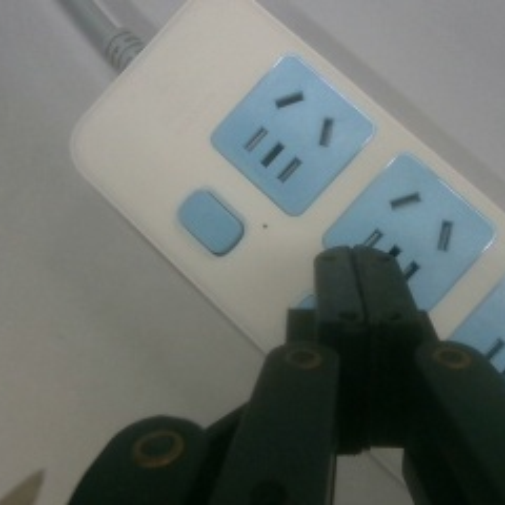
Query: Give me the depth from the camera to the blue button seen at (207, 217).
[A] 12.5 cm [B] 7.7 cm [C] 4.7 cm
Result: A
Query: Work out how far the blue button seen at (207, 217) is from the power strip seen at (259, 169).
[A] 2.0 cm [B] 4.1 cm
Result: A
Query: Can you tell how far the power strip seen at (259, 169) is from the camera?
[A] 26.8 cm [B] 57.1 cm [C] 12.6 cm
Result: C
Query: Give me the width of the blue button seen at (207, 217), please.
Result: 1.2 cm
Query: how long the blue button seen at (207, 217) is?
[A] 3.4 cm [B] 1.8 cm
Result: B
